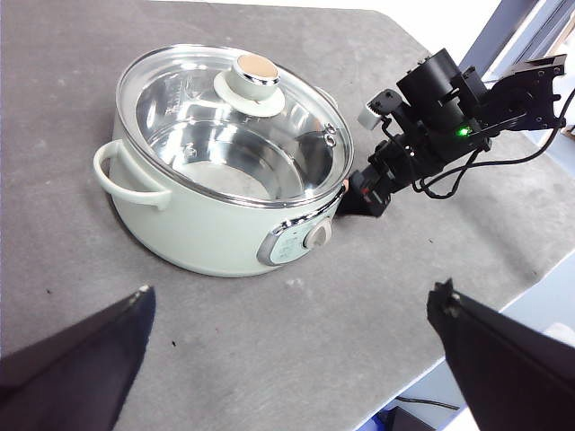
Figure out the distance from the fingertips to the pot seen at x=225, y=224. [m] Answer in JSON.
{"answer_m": 0.23}
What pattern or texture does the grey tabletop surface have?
Mottled, with small dark specks
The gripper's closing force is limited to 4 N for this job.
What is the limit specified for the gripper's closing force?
4 N
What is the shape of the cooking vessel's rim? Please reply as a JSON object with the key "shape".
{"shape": "round"}
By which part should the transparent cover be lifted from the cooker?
By the round knob on top
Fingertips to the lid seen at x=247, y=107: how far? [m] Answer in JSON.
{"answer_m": 0.27}
